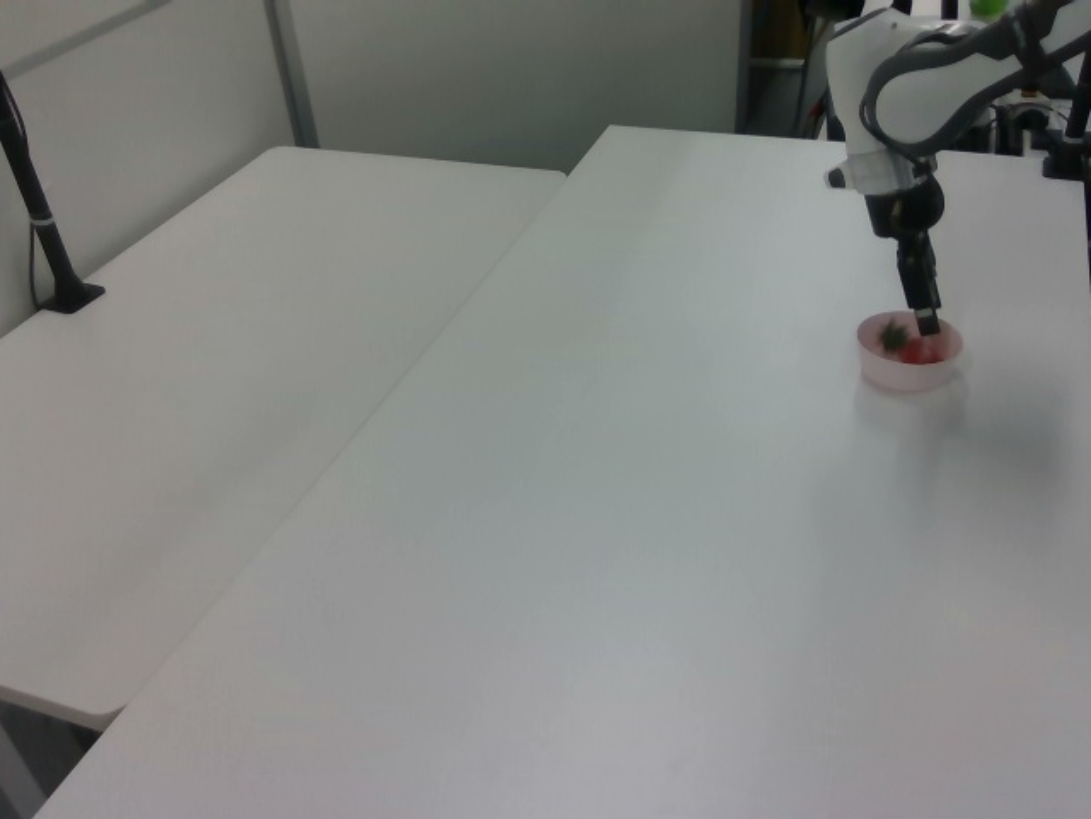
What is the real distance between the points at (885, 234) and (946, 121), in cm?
20.3
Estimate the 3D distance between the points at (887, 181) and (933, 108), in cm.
15.8
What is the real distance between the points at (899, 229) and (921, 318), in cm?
10.5
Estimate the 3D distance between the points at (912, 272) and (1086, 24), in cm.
31.2
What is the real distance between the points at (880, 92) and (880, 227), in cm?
20.2
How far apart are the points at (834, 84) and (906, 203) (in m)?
0.15
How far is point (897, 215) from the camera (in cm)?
113.5
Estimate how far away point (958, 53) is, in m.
0.94
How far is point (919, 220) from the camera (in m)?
1.13
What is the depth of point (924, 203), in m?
1.13
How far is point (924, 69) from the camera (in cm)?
95.7
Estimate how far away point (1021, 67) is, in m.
0.92
